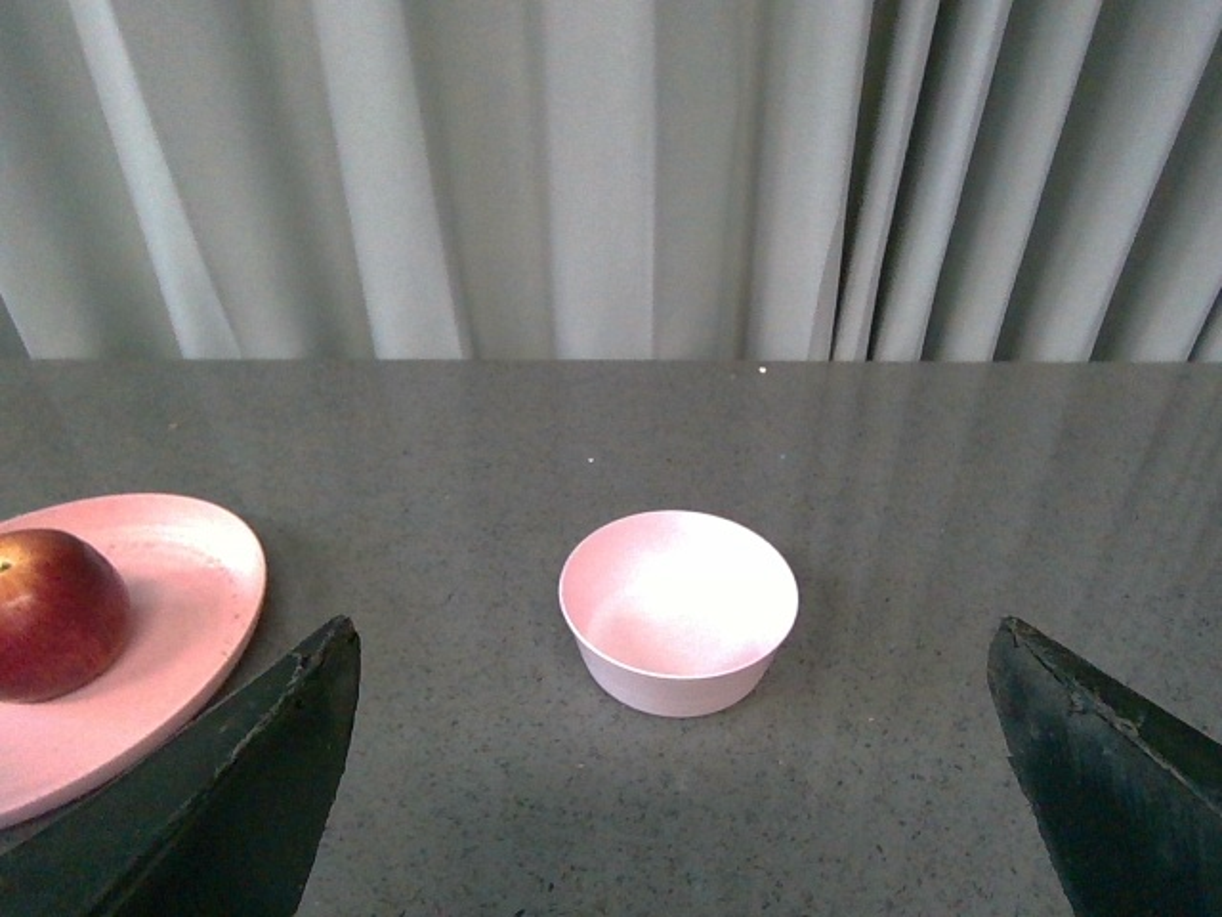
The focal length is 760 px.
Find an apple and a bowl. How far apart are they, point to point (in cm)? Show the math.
Apple: pixel (65, 606), depth ~ 36.0 cm
Bowl: pixel (676, 597), depth ~ 44.1 cm
Gap in the image plane ~ 29.8 cm
Depth gap = 44.1 - 36.0 = 8.1 cm
Distance = sqrt(gap in the image plane**2 + depth gap**2) = sqrt(29.8**2 + 8.1**2) = 30.9 cm
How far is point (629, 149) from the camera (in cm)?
59.9
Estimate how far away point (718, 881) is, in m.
0.309
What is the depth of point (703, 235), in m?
0.652
